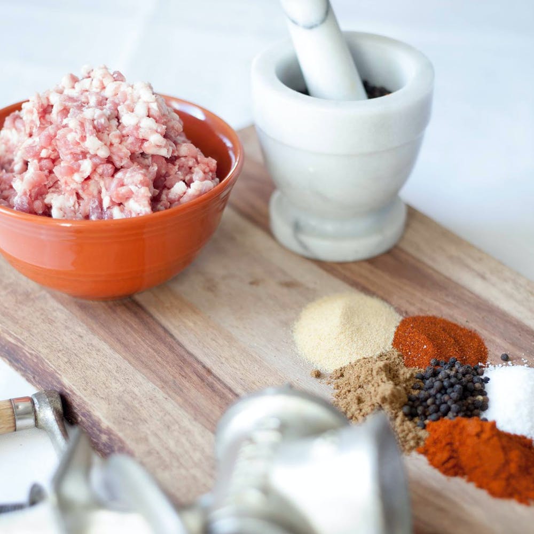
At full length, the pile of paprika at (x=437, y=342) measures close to 4.7 cm.
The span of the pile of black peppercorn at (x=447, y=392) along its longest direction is 4.3 cm.
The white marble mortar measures 8.5 cm across.
